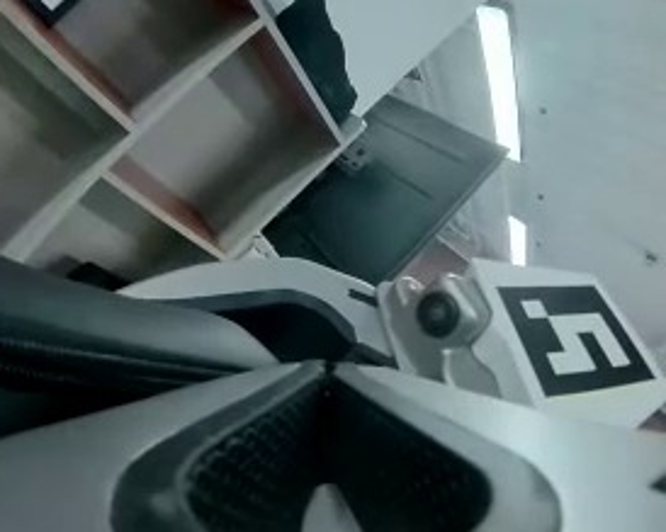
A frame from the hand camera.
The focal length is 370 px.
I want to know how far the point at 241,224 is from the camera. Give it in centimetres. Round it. Approx. 62 cm.
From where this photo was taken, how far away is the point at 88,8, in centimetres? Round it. Approx. 34 cm.
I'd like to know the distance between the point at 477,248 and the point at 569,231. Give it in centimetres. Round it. Approx. 189 cm.
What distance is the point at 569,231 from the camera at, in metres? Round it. Approx. 3.26 m.
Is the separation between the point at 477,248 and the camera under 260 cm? Nope.
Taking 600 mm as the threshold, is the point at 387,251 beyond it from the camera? Yep.
